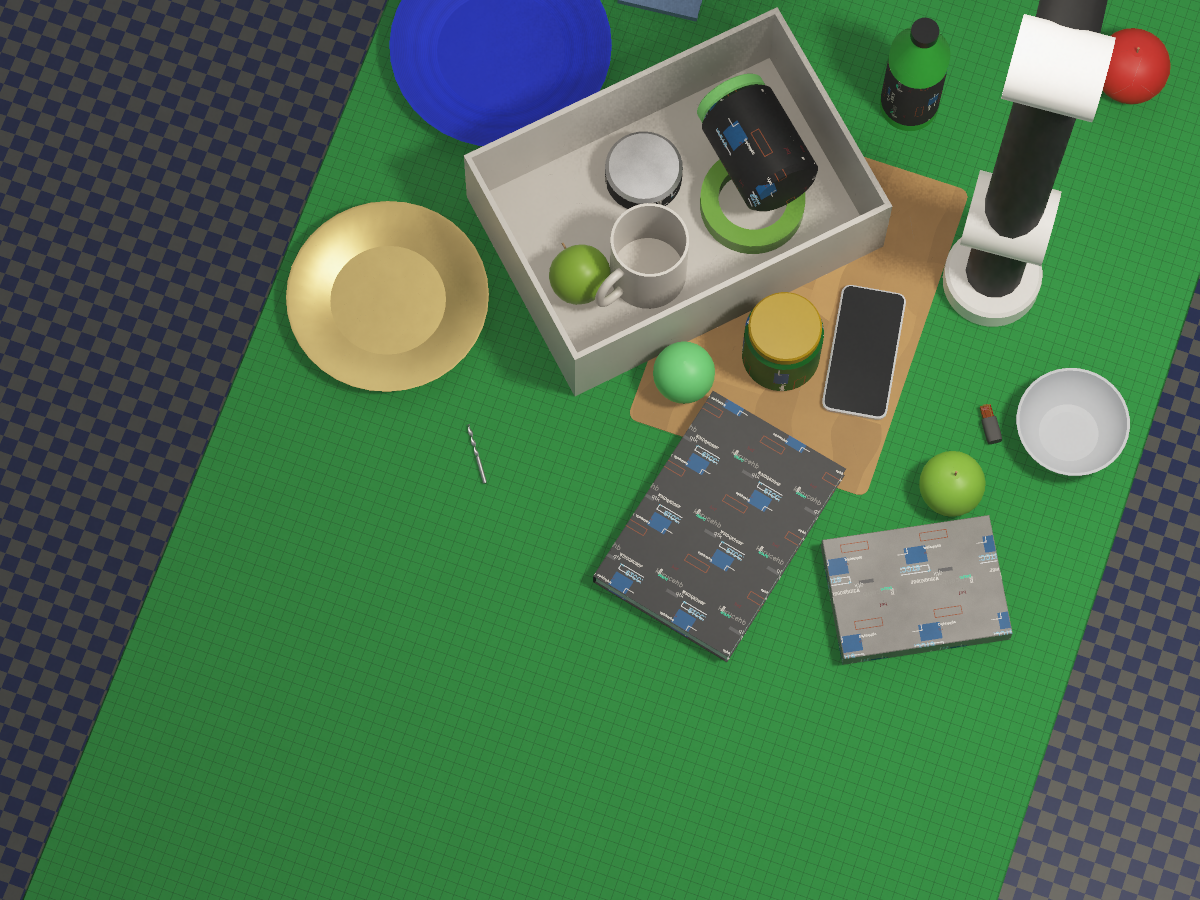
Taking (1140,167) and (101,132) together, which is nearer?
(1140,167)

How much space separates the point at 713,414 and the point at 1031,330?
0.36m

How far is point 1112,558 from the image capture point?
4797 mm

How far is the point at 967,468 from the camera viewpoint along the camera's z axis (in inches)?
152.94

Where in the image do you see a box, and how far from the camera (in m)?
(916, 589), 3.881 m

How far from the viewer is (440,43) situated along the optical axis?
409.2 cm

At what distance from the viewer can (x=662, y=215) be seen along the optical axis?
3948 millimetres

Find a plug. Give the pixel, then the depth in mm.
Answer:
(990,425), 3950 mm

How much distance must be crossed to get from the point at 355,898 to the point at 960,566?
725 mm

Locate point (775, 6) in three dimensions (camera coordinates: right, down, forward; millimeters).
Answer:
(196, -496, 4113)

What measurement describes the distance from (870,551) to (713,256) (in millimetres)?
379

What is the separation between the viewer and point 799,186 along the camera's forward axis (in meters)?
3.97

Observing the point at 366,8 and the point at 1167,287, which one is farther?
the point at 366,8

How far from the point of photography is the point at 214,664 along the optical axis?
3878 millimetres

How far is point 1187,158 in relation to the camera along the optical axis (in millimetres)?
4061

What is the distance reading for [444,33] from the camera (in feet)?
13.44

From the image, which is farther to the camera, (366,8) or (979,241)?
(366,8)

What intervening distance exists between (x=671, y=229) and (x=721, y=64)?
8.05 inches

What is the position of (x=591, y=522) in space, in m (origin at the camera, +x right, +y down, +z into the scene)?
(-0.009, 0.078, 3.929)
